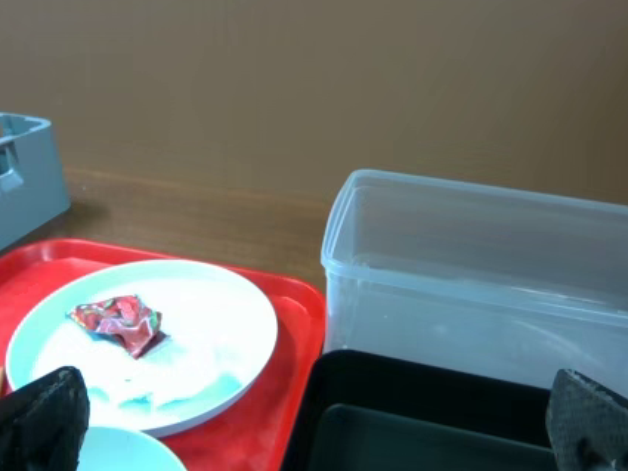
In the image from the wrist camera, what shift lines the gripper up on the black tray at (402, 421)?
right by 5.6 cm and down by 18.6 cm

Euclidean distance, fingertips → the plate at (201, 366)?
approximately 27.3 cm

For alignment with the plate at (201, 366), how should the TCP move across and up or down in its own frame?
left by 8.5 cm and down by 17.1 cm

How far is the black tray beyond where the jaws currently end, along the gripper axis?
approximately 16.1 cm

